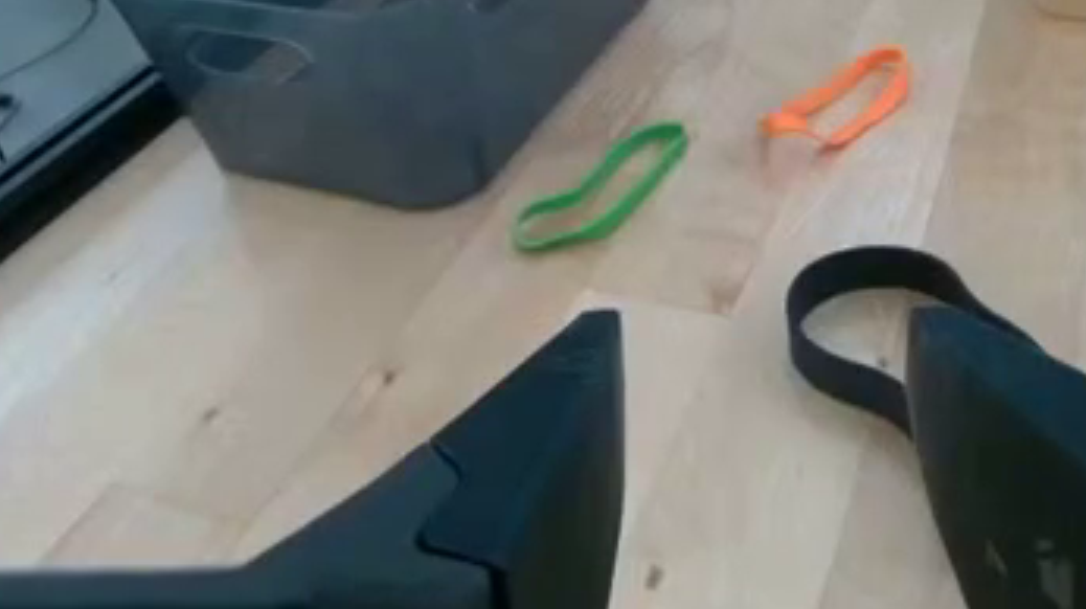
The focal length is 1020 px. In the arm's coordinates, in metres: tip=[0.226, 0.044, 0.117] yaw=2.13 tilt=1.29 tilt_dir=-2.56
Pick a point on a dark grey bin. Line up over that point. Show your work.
Dark grey bin: pixel (365, 86)
Where the gripper would land: below the picture
Error right in the picture ~ -0.112 m
Error up in the picture ~ 0.191 m
Picture right, in the arm's axes = (cos(yaw), sin(yaw)) = (cos(2.13), sin(2.13)) = (-0.531, 0.848)
Picture up, in the arm's axes = (-sin(yaw), cos(yaw)) = (-0.848, -0.531)
Move = error right * picture right + error up * picture up = -0.112 * (-0.531, 0.848) + 0.191 * (-0.848, -0.531) = (-0.102, -0.196) m
New position = tip + move = (0.226, 0.044) + (-0.102, -0.196) = (0.124, -0.152) m
Length of the move = sqrt((-0.102)**2 + (-0.196)**2) = 0.221 m
Lined up to begin with (within 0.02 m)? 0.221 >= 0.02, so no
